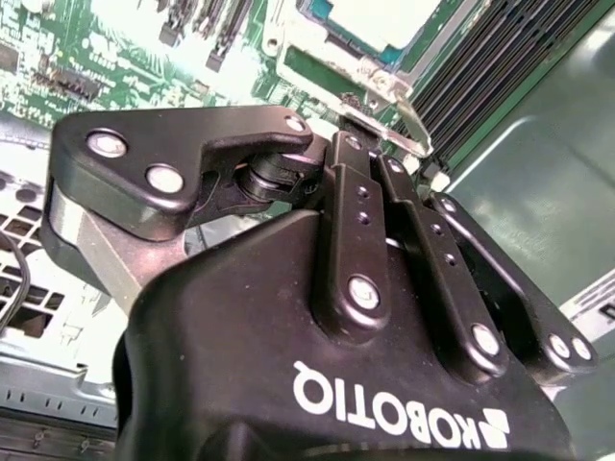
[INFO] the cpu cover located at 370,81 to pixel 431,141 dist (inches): 1.9
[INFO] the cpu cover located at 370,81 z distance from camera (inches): 7.0
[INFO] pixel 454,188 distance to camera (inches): 8.4
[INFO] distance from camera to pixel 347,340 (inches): 2.4
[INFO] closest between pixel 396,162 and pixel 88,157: pixel 88,157
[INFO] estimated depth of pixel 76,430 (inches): 8.9
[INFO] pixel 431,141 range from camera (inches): 7.8
